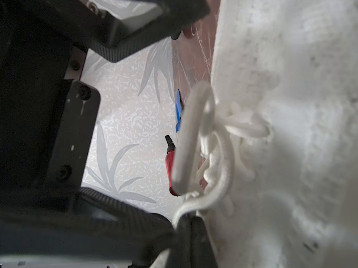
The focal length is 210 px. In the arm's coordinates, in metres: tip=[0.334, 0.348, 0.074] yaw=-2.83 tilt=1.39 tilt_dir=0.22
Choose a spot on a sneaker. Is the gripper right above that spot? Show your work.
Sneaker: pixel (345, 114)
Where the gripper would land: (214, 220)
Gap right in the image ≈ 0.029 m
Gap up in the image ≈ 0.061 m
Image right, in the arm's axes = (cos(yaw), sin(yaw)) = (cos(-2.83), sin(-2.83)) = (-0.952, -0.307)
Image up, in the arm's axes = (-sin(yaw), cos(yaw)) = (0.307, -0.952)
Move = gap right × image right + gap up × image up = 0.029 × (-0.952, -0.307) + 0.061 × (0.307, -0.952) = (-0.009, -0.067) m
New position = tip + move = (0.334, 0.348) + (-0.009, -0.067) = (0.325, 0.281) m
Length of the move = √((-0.009)² + (-0.067)²) = 0.068 m
Lined up (within 0.02 m)? 0.068 ≥ 0.02, so no
